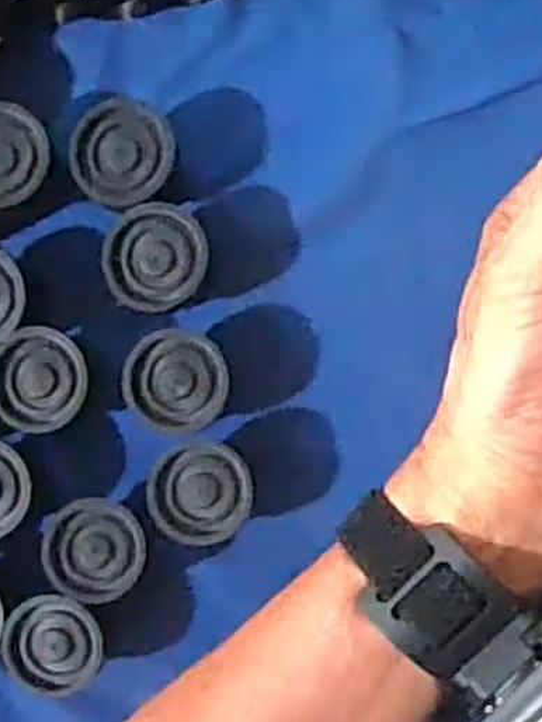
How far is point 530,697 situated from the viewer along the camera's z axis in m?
0.287

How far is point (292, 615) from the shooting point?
0.983ft

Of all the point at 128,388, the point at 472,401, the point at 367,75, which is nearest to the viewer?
the point at 472,401

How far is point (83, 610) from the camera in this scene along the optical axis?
0.323 metres

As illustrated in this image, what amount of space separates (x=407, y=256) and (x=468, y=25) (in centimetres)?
7.9

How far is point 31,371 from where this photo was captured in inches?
13.16

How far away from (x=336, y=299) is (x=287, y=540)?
0.088 metres

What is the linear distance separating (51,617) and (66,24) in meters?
0.217

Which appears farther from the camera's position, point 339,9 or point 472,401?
point 339,9

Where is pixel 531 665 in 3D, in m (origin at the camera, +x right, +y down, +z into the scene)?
(0.079, 0.093, 0.292)

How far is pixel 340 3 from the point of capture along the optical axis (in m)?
0.364

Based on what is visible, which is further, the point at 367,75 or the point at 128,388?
the point at 367,75

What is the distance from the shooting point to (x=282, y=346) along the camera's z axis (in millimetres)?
355

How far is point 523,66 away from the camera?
1.164 ft

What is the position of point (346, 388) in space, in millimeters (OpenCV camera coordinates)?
(27, 10, 352)

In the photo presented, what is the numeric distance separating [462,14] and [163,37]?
0.345 feet

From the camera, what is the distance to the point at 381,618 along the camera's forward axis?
0.287m

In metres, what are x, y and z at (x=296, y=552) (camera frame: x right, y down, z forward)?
(0.010, 0.070, 0.348)

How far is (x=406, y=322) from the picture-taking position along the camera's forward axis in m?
0.355

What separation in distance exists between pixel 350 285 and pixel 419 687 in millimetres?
144

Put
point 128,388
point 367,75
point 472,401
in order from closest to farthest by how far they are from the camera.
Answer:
point 472,401 → point 128,388 → point 367,75

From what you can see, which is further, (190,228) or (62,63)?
(62,63)

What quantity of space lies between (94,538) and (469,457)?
0.128m
